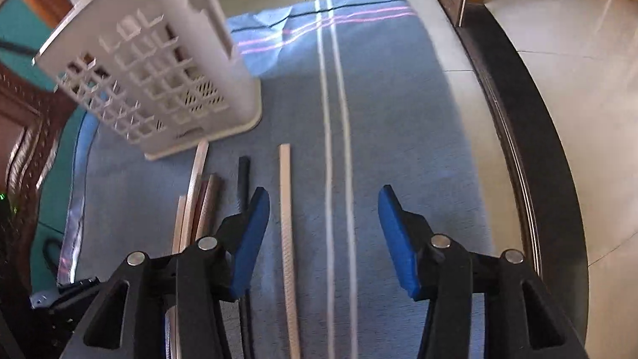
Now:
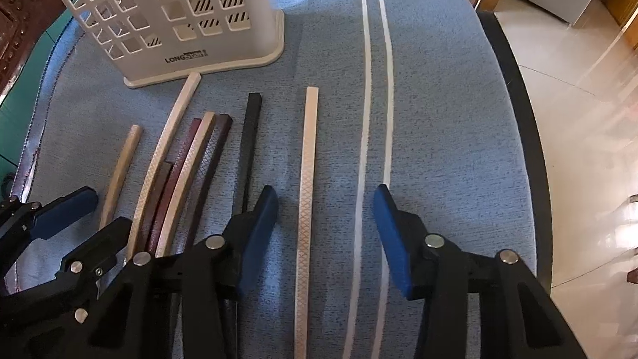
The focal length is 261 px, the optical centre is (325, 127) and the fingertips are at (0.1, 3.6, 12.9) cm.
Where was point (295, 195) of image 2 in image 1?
[279, 231]
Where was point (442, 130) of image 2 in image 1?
[394, 159]
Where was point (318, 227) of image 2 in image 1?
[300, 253]
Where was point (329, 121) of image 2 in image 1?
[300, 170]
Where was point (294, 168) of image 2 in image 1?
[276, 211]
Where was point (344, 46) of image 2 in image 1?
[307, 102]
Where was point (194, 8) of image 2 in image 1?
[183, 100]
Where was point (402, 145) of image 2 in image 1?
[360, 179]
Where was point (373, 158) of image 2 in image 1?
[336, 194]
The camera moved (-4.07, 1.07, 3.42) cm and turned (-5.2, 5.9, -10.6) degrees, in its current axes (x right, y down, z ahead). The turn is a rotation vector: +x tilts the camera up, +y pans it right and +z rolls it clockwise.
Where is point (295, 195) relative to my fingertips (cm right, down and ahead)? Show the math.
In image 1: (279, 231)
Lens distortion: small
With the camera's turn undone = (279, 231) rotated by (5.2, -5.9, 10.6) degrees = (236, 194)
Parallax in x = 236 − 295 = -59 px
Pixels from centre = 236 − 325 = -89 px
Depth = (focal length × move right − pixels from centre × move ahead) ÷ parallax = (261 × (-4.07) − (-89) × 3.42) ÷ (-59) = (-1062.27 − (-304.38)) ÷ (-59) = -757.89 ÷ (-59) = 12.8 cm
Right of the camera ≈ -1.5 cm
Down from the camera ≈ 3.5 cm
From the fingertips = (right, down, depth) − fingertips = (-1.5, 3.5, 12.8) − (0.1, 3.6, 12.9) = (-1.6, -0.1, -0.1) cm
Would closing now pinch that exact spot? yes
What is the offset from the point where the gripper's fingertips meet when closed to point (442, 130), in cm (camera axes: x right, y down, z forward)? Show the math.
In image 1: (394, 159)
Lens distortion: too large to triangulate
Estimated depth ≈ 13.4 cm
Right of the camera ≈ 6.4 cm
Down from the camera ≈ 0.2 cm
From the fingertips = (right, down, depth) − fingertips = (6.4, 0.2, 13.4) − (0.1, 3.6, 12.9) = (6.3, -3.4, 0.5) cm
Would closing now pinch that exact spot? no
